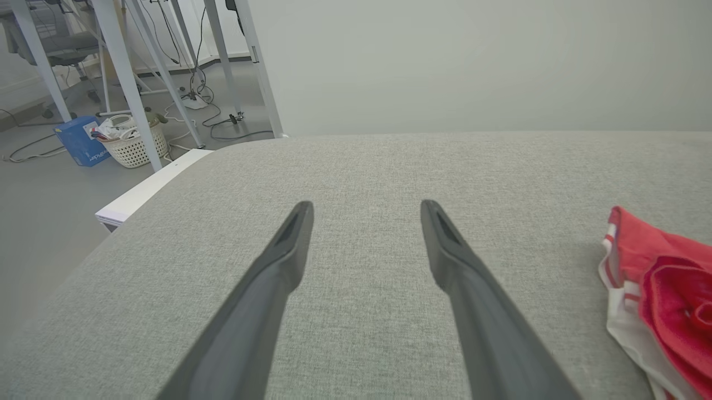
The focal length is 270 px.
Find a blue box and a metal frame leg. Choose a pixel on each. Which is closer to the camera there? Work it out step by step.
Blue box: at (87, 150), depth ≈ 126.2 cm
Metal frame leg: at (109, 18), depth ≈ 74.5 cm
Comparison: 74.5 < 126.2
Closer to the camera: metal frame leg
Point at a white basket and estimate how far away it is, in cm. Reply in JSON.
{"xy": [127, 150], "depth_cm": 116.9}
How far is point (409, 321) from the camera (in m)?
0.175
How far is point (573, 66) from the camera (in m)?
0.499
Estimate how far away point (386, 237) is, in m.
0.232
